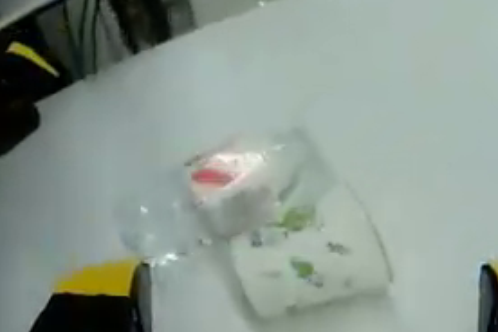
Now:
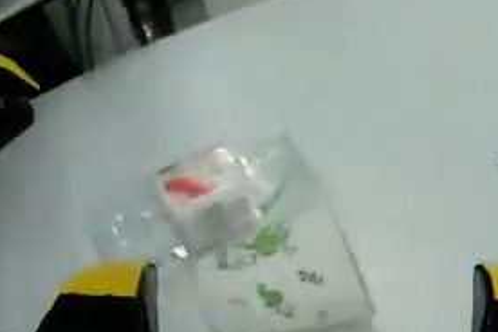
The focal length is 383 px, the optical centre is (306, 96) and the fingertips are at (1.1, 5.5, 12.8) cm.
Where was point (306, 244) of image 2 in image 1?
[332, 220]
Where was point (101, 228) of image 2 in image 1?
[129, 220]
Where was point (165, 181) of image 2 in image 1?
[192, 172]
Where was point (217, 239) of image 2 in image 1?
[242, 225]
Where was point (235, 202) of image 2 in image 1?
[258, 191]
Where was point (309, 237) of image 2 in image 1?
[335, 213]
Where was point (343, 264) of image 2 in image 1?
[367, 236]
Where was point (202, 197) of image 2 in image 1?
[229, 186]
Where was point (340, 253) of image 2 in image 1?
[364, 226]
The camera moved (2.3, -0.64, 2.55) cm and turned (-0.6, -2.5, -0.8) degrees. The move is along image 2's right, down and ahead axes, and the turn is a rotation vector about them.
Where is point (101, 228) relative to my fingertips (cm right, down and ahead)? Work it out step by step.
Same point in image 1: (129, 220)
Lens distortion: too large to triangulate
Depth ≈ 27.2 cm
Right of the camera ≈ -17.0 cm
Down from the camera ≈ 11.0 cm
From the fingertips = (right, down, depth) - fingertips = (-17.0, 11.0, 27.2) - (1.1, 5.5, 12.8) = (-18.1, 5.5, 14.4) cm
If I closed now, would that point be between the fingertips? no
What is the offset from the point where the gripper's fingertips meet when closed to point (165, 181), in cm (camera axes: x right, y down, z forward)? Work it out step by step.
Same point in image 1: (192, 172)
Lens distortion: too large to triangulate
Depth ≈ 23.1 cm
Right of the camera ≈ -9.1 cm
Down from the camera ≈ 5.5 cm
From the fingertips = (right, down, depth) - fingertips = (-9.1, 5.5, 23.1) - (1.1, 5.5, 12.8) = (-10.2, 0.0, 10.3) cm
If I closed now, would that point be between the fingertips? no
